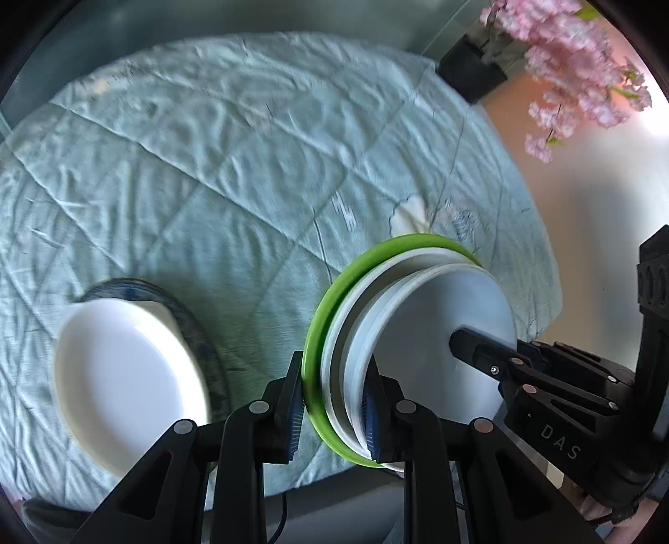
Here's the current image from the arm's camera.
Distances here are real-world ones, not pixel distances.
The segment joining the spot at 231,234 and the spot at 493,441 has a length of 8.5 in.
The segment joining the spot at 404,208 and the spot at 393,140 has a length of 3.9 in.
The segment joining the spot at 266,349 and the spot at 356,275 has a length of 4.8 in.
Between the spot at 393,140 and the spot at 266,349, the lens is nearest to the spot at 266,349.
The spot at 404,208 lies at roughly 10.1 in from the camera.
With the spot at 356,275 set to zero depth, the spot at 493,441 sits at -1.9 in.
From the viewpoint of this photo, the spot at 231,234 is 7.8 in away.
